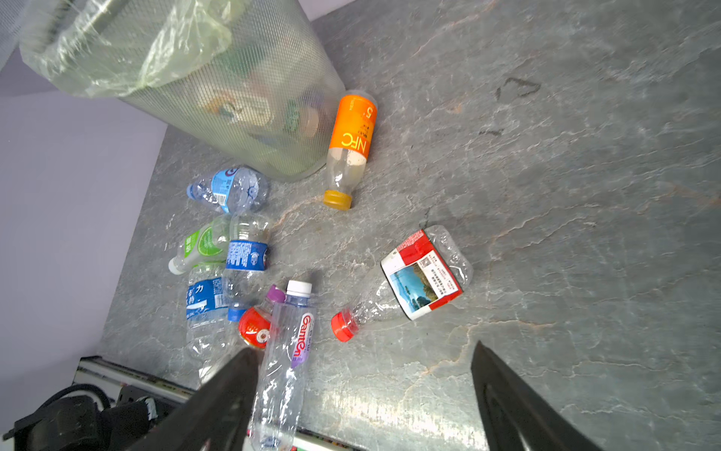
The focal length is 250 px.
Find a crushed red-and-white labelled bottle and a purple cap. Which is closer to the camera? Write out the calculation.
Crushed red-and-white labelled bottle: pixel (424, 274), depth ≈ 27.4 cm
Purple cap: pixel (276, 295), depth ≈ 36.6 cm
Depths: 27.4 < 36.6
Closer to the camera: crushed red-and-white labelled bottle
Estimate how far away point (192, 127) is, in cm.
30.1
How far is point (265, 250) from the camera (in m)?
0.412
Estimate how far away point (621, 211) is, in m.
0.248
